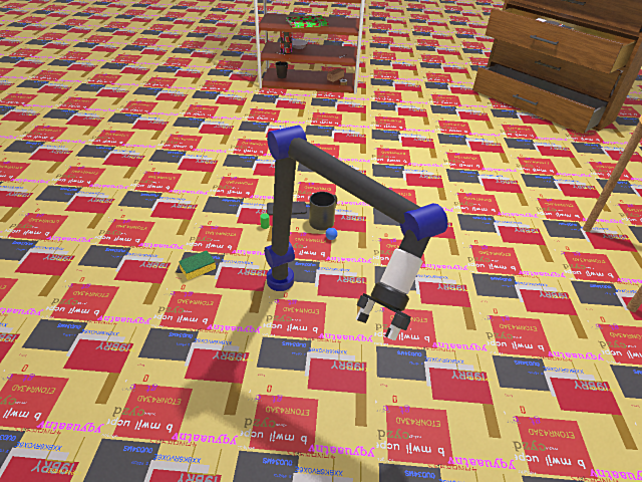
The camera sees the sponge near 197,264 at a depth of one hundred forty-four centimetres.
The camera sees the mug near 322,214 at a depth of one hundred fifty-nine centimetres.
The camera sees pixel 290,282 at a depth of one hundred forty centimetres.
The camera sees pixel 306,158 at a depth of one hundred centimetres.
The camera sees pixel 314,195 at a depth of one hundred sixty-three centimetres.
The camera sees pixel 269,248 at a depth of one hundred thirty-three centimetres.
Comparing pixel 370,166 and pixel 283,274, the smaller distance from the camera belongs to pixel 283,274.
The real-world distance between the sponge near 197,264 and pixel 314,195 is approximately forty-eight centimetres.
